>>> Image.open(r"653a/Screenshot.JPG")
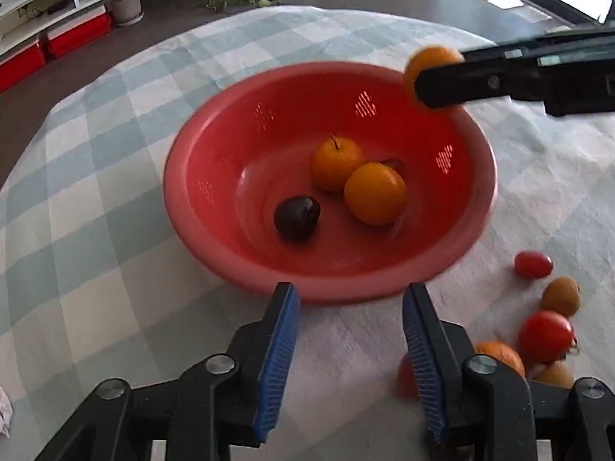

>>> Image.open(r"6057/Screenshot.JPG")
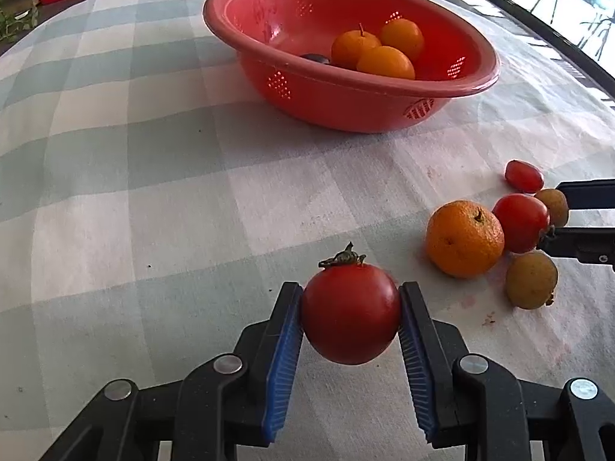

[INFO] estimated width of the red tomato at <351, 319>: 32 millimeters.
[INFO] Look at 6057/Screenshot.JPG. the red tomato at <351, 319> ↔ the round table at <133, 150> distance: 155 millimeters.
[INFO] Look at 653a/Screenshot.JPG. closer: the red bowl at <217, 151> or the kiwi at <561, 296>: The kiwi.
